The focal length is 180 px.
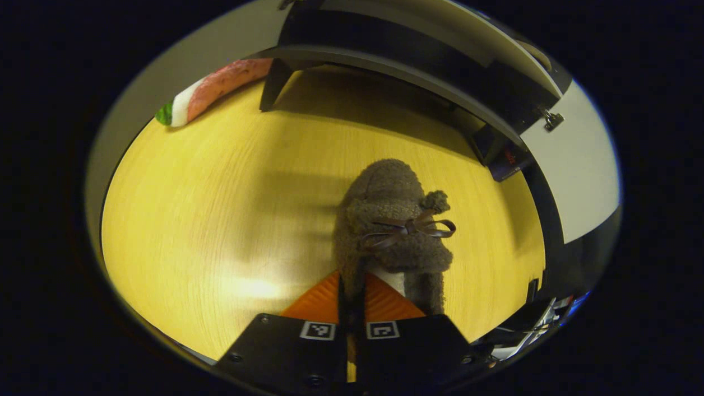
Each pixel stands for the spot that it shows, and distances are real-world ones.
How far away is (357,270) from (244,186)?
16.3 cm

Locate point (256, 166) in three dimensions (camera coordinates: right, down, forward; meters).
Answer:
(-0.120, -0.046, 0.200)

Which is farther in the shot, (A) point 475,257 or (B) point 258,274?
(A) point 475,257

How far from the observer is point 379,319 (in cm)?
7.4

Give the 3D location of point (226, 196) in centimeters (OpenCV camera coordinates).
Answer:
(-14.6, -0.3, 17.2)

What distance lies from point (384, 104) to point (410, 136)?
11.4 cm

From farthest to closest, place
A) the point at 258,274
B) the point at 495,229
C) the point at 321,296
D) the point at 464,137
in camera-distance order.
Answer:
the point at 464,137
the point at 495,229
the point at 258,274
the point at 321,296

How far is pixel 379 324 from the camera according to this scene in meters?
0.064

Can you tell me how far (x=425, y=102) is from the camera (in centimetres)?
41.0

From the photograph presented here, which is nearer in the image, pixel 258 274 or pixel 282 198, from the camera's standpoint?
pixel 258 274

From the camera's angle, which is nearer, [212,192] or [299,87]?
[212,192]

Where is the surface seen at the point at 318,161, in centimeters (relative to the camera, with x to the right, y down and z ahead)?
(-4.4, -5.5, 22.7)

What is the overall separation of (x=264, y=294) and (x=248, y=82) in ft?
1.458

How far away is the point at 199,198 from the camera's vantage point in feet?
0.525

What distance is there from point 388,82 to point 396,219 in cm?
49.8

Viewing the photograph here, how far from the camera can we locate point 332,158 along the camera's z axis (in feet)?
0.770

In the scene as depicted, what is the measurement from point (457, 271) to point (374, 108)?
360 mm

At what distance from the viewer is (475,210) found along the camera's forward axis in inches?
10.49

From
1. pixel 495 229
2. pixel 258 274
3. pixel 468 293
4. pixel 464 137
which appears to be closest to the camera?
pixel 258 274

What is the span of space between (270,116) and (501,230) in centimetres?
49.5

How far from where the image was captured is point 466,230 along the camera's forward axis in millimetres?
240

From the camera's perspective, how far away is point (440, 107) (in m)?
0.425

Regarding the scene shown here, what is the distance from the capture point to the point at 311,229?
18.4 centimetres
